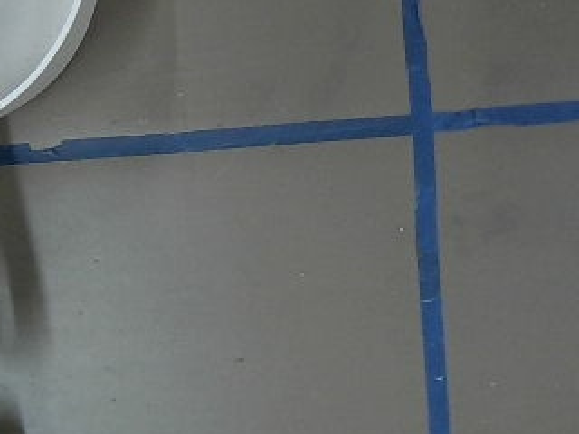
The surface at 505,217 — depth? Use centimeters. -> About 40.7 centimeters.
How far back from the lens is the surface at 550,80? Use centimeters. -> About 40.4 centimeters.
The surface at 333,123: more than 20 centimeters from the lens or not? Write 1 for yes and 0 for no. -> 1
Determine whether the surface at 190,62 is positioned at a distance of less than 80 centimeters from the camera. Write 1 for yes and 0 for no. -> 1
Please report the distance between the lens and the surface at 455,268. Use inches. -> Its depth is about 16.1 inches.
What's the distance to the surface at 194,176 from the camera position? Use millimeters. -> I'd say 404 millimeters.
